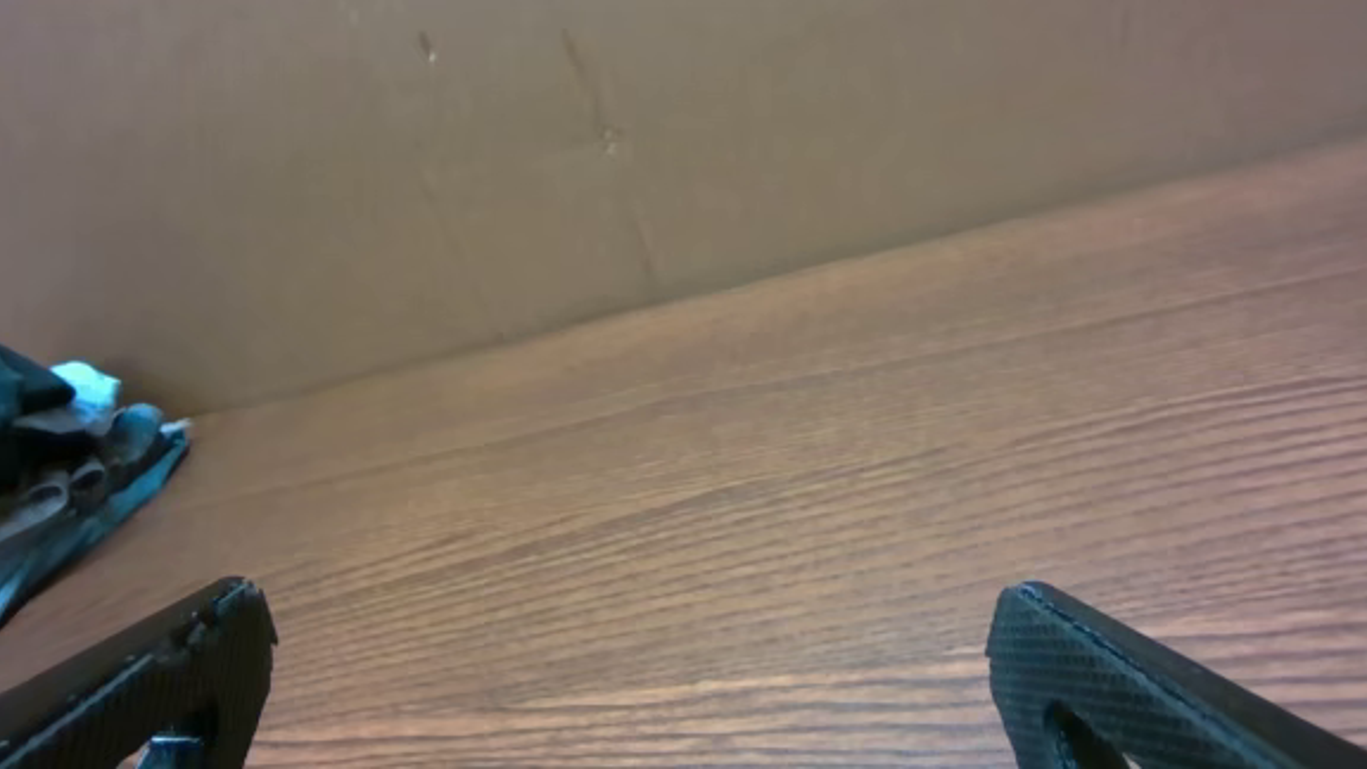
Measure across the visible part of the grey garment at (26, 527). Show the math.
Real span ≈ 6.6 cm
Edge pixels: (3, 501), (62, 568)
Span in the image = √((62 − 3)² + (568 − 501)²) = 89 px
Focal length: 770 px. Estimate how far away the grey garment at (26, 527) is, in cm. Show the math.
Depth = focal length × real span ÷ span in the image = 770 × 6.6 ÷ 89 = 57.1 cm
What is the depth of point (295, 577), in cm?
45.9
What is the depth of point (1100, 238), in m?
0.519
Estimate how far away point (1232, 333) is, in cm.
39.1
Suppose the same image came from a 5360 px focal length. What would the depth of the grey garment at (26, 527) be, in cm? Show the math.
Depth = focal length × real span ÷ span in the image = 5360 × 6.6 ÷ 89 = 397.5 cm
